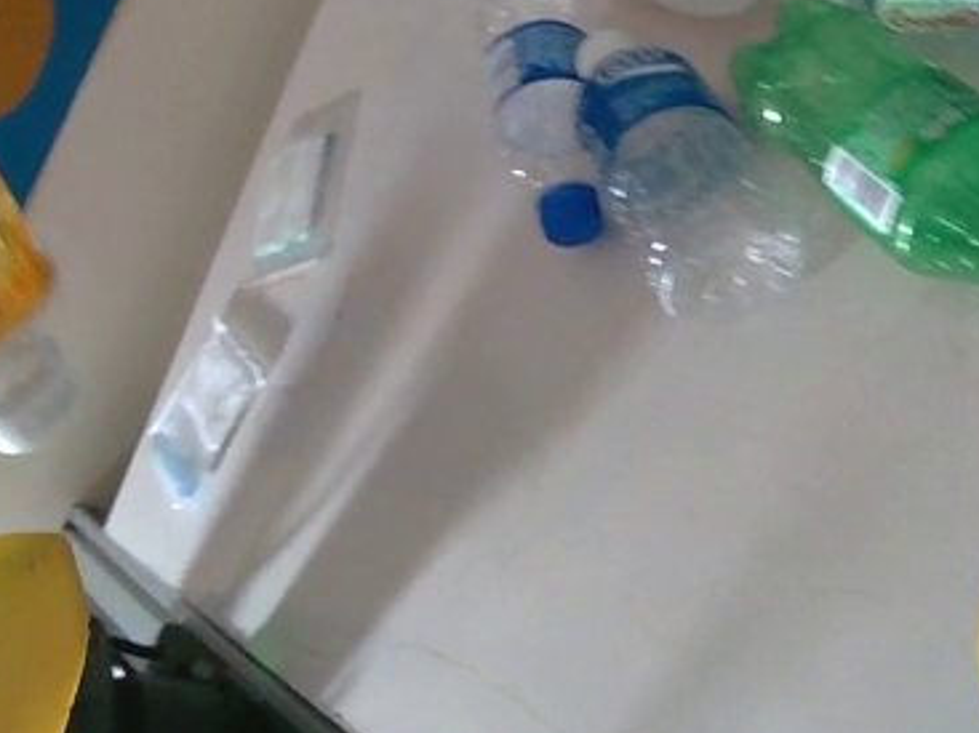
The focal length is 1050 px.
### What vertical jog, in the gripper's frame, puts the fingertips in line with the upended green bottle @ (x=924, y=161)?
Down: 6.4 centimeters.

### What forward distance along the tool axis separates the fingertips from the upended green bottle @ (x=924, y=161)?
Roughly 24.1 centimeters.

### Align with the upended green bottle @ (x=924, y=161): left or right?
Right.

